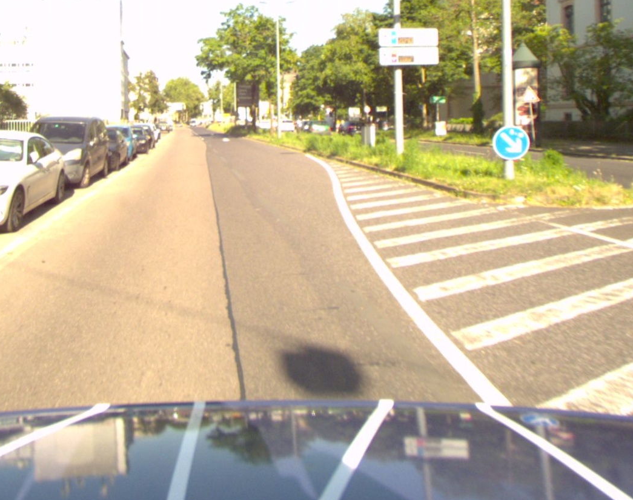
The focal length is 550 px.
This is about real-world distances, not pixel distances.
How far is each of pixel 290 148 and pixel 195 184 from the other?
13640 mm

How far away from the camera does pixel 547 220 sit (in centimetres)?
931

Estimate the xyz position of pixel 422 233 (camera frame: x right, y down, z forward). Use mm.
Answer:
(1346, -280, 8220)

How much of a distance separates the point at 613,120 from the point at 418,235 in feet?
96.2

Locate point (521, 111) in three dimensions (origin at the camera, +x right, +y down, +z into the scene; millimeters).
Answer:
(10294, -7406, 30821)

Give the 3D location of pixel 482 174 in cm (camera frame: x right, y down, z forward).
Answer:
(328, -166, 1240)

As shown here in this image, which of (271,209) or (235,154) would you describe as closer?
(271,209)

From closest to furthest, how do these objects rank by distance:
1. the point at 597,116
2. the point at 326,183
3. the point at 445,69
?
the point at 326,183, the point at 597,116, the point at 445,69

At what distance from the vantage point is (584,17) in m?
39.4

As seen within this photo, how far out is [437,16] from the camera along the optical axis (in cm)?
3495

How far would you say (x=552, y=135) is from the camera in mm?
36507

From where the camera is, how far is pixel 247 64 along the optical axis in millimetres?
37888

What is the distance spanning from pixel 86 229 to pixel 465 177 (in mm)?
7730

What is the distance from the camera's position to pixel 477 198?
10.5m

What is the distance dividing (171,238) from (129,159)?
537 inches

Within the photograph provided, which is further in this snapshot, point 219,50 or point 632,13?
point 219,50

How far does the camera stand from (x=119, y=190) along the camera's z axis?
512 inches

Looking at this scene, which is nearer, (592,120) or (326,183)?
(326,183)

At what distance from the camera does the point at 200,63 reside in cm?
4466

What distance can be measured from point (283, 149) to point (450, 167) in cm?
1438

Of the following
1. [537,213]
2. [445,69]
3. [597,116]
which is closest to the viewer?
[537,213]

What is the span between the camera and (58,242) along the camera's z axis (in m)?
7.50

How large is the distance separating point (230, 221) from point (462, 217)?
13.4 feet
